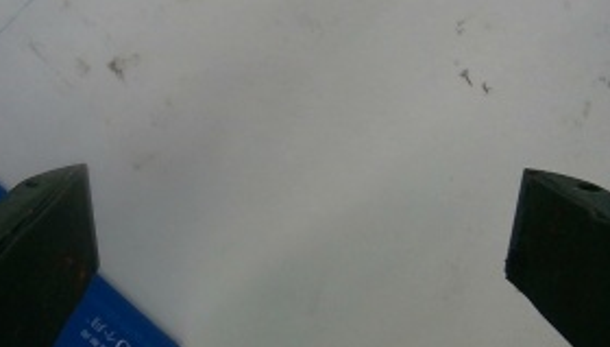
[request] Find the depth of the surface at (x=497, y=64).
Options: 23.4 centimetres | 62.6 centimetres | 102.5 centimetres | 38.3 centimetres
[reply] 23.4 centimetres
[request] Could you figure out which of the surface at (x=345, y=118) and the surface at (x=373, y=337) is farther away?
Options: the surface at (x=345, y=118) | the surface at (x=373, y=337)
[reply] the surface at (x=373, y=337)
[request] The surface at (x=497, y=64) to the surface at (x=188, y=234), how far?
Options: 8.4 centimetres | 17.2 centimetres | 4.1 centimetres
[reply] 17.2 centimetres
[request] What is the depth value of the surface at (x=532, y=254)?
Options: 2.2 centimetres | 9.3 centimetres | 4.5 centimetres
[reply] 9.3 centimetres
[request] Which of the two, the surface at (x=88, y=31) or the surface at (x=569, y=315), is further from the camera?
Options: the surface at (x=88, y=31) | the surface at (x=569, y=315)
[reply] the surface at (x=88, y=31)
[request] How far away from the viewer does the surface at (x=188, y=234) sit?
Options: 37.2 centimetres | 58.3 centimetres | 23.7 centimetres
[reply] 23.7 centimetres
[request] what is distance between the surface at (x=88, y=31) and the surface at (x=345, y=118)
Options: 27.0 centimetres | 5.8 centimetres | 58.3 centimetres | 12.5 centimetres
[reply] 12.5 centimetres
